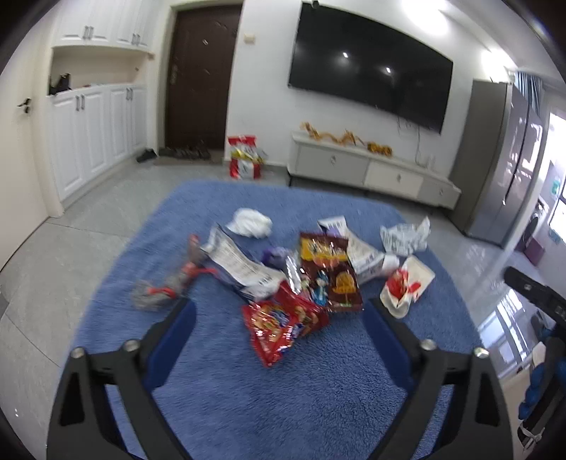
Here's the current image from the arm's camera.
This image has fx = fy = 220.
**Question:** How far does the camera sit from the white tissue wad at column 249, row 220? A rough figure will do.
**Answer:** 1 foot.

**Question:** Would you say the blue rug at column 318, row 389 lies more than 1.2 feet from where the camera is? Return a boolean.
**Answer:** False

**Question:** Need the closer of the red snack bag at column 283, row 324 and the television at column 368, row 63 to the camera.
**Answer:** The red snack bag.

